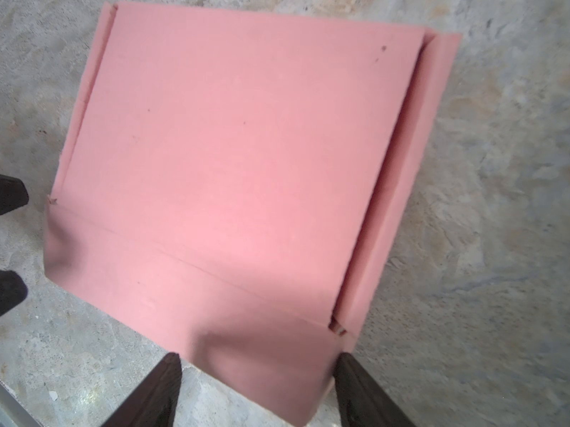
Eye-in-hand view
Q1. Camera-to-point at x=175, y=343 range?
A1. Close to 3.8 in.

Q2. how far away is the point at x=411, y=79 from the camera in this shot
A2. Its depth is about 3.6 in.

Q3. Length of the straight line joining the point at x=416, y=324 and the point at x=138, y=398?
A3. Around 4.6 in, point to point.

